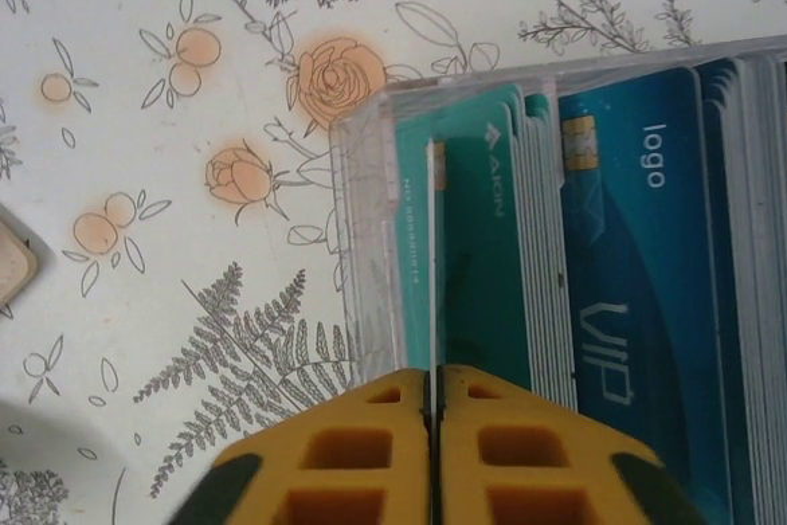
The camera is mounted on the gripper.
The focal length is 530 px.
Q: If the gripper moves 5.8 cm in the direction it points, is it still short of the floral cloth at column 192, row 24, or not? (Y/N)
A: Y
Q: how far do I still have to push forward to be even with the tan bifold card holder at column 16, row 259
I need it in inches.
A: 2.3 in
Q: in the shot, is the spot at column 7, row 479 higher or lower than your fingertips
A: Lower
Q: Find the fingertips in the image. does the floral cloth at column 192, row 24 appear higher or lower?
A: Higher
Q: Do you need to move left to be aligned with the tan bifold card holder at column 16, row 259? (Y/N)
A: Y
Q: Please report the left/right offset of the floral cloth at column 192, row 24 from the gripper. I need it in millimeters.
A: Left by 69 mm
